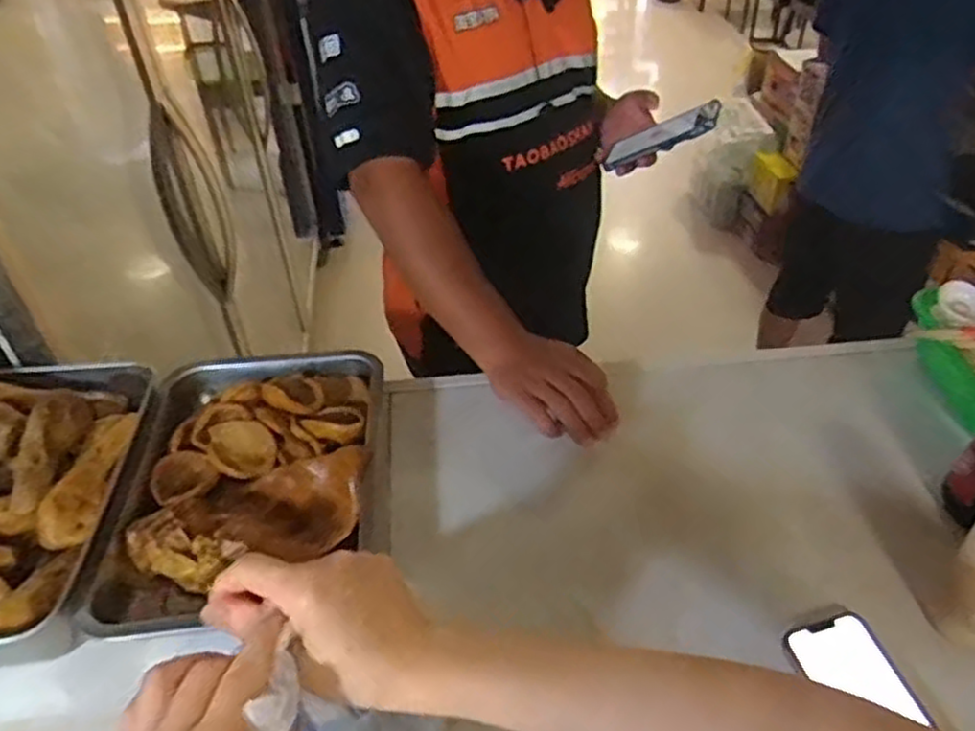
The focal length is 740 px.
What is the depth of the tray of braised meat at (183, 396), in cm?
66.5
